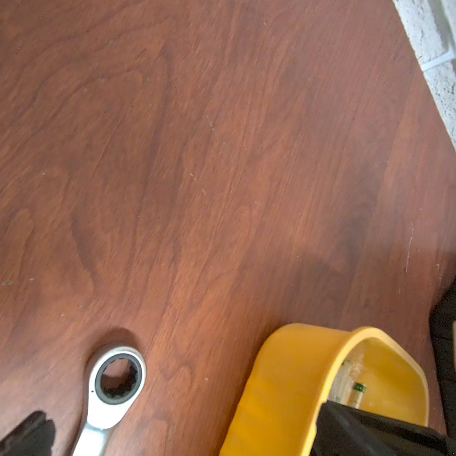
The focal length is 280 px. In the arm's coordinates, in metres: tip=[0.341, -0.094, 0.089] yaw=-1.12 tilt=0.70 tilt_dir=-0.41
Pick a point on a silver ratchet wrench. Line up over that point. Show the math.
Silver ratchet wrench: at (109, 402)
Going straight down, the gripper lands at: (125, 351)
Gap right in the picture: about -0.009 m
Gap up in the picture: about -0.023 m
Picture right, in the arm's axes = (cos(yaw), sin(yaw)) = (cos(-1.12), sin(-1.12)) = (0.436, -0.900)
Picture up, in the arm's axes = (-sin(yaw), cos(yaw)) = (0.900, 0.436)
Move = gap right * picture right + gap up * picture up = -0.009 * (0.436, -0.900) + (-0.023) * (0.900, 0.436) = (-0.025, -0.002) m
Target = tip + move = (0.341, -0.094) + (-0.025, -0.002) = (0.316, -0.096) m
Distance to move = sqrt((-0.025)^2 + (-0.002)^2) = 0.025 m
Lined up already (within 0.02 m)? 0.025 >= 0.02, so no
